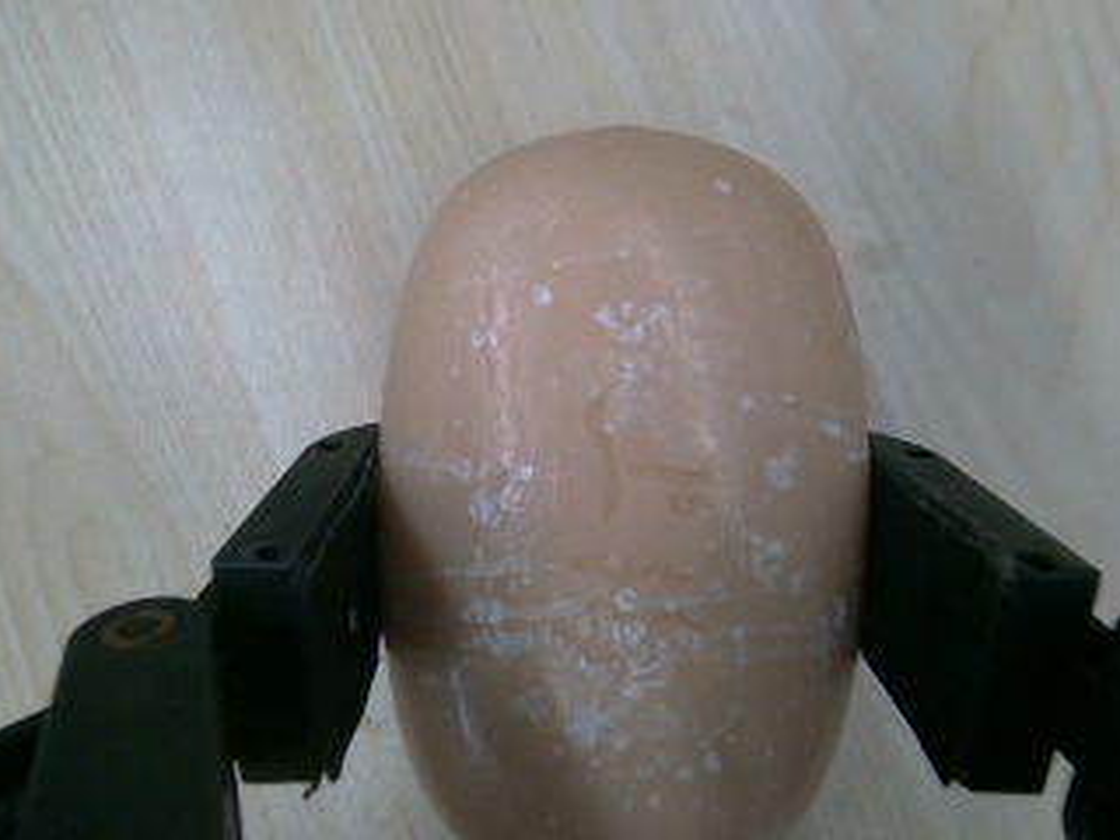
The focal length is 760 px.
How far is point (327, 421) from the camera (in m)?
0.131
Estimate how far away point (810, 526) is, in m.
0.076
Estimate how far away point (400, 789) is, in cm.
13.0
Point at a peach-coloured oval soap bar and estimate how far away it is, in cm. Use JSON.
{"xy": [624, 453], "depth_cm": 7.2}
